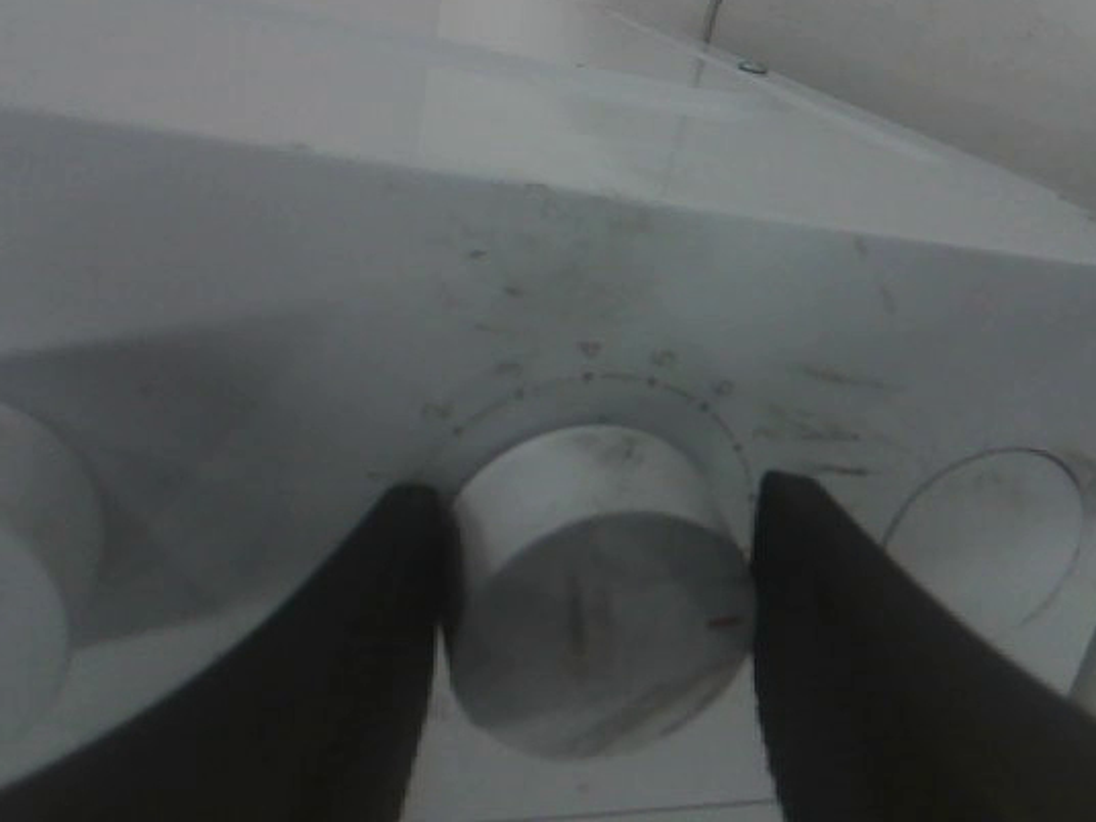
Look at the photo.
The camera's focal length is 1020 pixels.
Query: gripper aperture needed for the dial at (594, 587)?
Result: The span of the dial at (594, 587) from edge to edge is 3.3 cm.
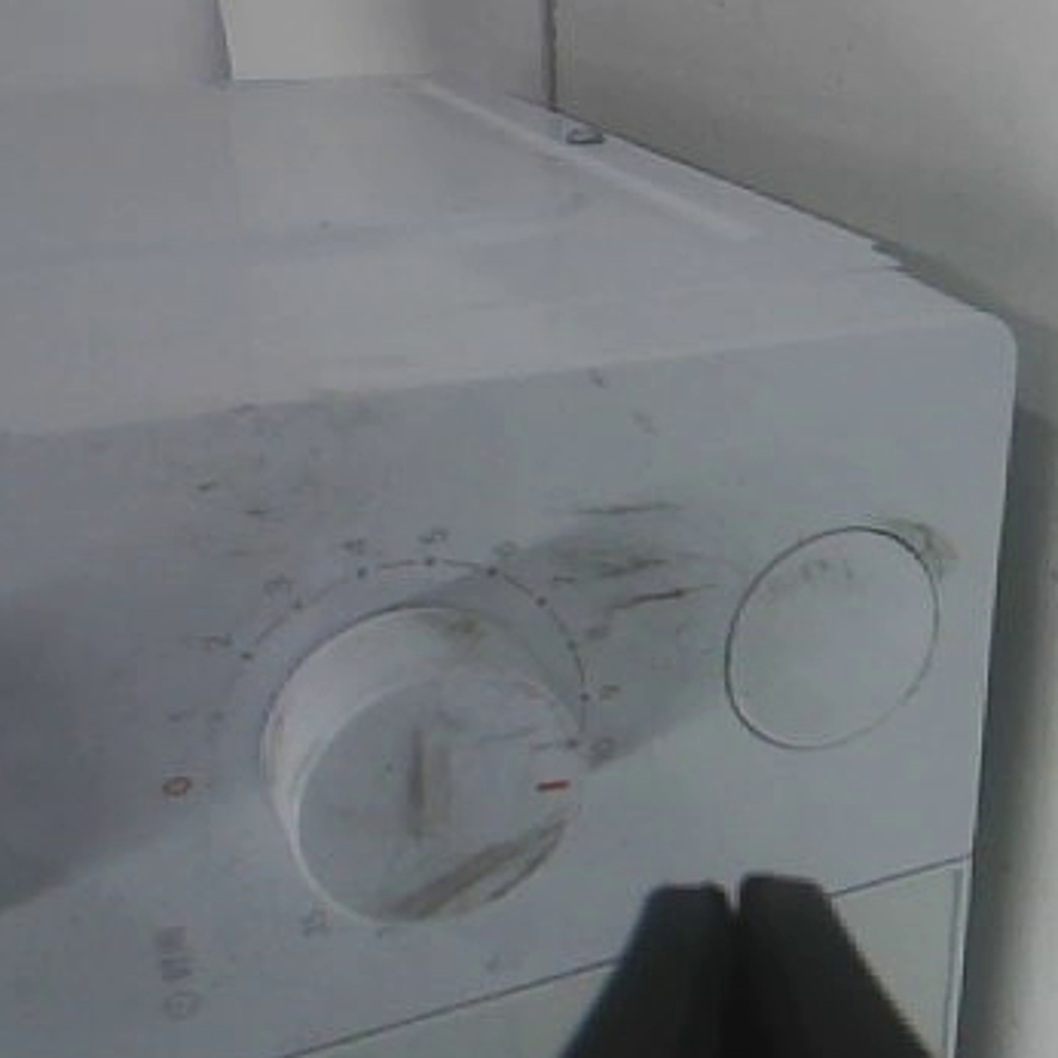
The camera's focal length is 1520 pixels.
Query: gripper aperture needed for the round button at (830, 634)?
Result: The span of the round button at (830, 634) from edge to edge is 3.6 cm.
